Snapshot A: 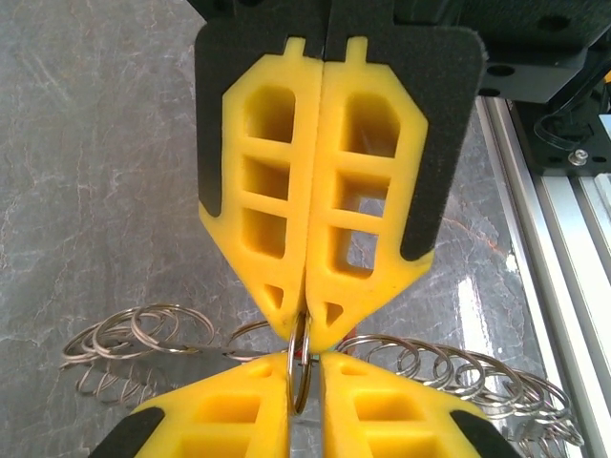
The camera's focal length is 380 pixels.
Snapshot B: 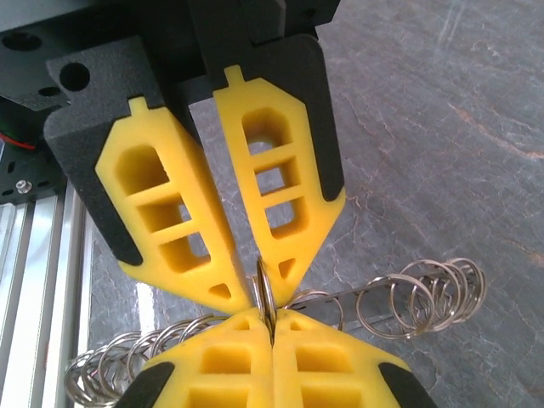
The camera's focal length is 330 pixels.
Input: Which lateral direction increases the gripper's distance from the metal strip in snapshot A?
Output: left
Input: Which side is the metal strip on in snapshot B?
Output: left
